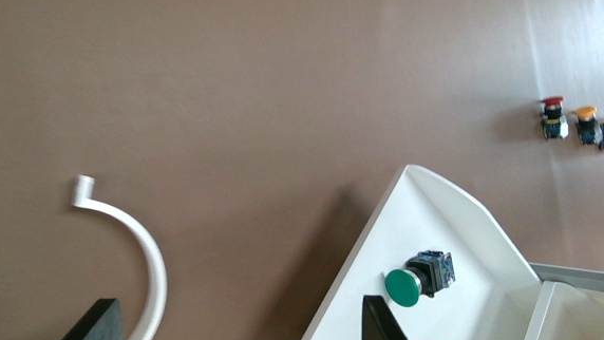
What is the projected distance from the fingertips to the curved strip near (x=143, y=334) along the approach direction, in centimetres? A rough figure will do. 18 centimetres
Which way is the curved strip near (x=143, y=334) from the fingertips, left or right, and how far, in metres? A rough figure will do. 0.10 metres left
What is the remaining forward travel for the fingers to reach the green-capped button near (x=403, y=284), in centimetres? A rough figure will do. 23 centimetres
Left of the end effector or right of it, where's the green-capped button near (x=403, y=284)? right
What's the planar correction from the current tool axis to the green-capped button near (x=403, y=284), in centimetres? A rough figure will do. 14 centimetres right, 9 centimetres down
